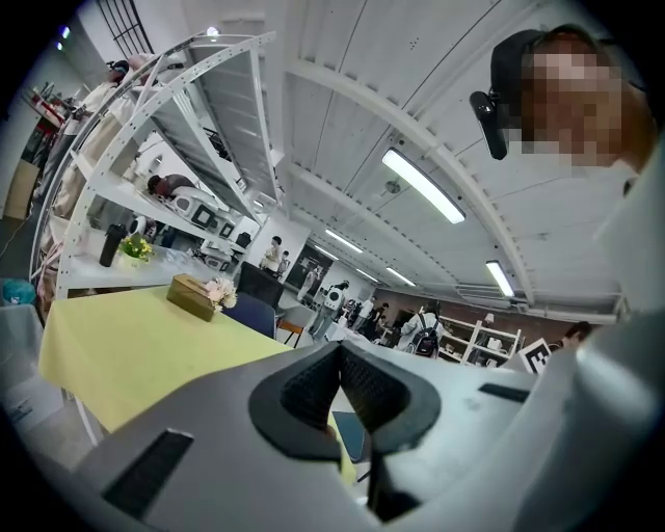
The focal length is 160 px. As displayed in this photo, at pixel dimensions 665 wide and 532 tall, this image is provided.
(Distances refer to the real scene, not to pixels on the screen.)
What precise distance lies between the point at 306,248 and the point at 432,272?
405.2 cm

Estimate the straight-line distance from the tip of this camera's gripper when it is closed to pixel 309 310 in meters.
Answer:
1.88

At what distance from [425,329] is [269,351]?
160.9 centimetres

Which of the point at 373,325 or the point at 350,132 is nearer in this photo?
the point at 350,132

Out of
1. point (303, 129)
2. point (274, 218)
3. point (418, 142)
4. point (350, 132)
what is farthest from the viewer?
point (274, 218)

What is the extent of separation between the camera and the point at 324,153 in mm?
2197

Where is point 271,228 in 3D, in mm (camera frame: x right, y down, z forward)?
(-2158, -1248, 5125)

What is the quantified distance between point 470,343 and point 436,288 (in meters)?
1.90

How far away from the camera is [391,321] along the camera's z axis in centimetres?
446.1

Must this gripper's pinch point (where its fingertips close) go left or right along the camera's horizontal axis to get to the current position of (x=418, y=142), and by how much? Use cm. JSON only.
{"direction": "right", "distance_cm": 79.2}

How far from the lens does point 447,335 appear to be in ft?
11.23

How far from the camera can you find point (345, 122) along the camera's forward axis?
60.05 inches

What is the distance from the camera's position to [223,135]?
1069 mm

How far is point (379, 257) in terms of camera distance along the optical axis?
4.76 m

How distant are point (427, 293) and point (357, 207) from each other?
3559 millimetres

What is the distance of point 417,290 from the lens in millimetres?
4634

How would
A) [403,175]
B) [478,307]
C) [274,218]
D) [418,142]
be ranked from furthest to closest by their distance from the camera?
1. [274,218]
2. [478,307]
3. [403,175]
4. [418,142]

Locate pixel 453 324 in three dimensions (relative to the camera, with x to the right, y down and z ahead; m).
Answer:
(3.202, 1.632, 3.484)

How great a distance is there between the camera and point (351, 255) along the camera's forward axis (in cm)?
492.5

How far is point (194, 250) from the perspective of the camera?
158.8cm

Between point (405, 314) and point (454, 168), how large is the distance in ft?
13.67

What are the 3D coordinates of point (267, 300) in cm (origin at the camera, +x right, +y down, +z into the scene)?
(-61.2, 33.6, 135.6)

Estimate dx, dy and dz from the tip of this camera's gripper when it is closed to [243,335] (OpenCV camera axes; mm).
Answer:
(-408, 260, 493)

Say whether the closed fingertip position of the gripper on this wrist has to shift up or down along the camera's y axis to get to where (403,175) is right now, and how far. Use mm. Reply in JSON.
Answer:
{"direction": "up", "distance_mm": 1006}

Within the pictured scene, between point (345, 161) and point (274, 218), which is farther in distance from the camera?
point (274, 218)

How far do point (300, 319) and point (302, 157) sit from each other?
2.71 m

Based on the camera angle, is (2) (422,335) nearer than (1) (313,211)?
Yes
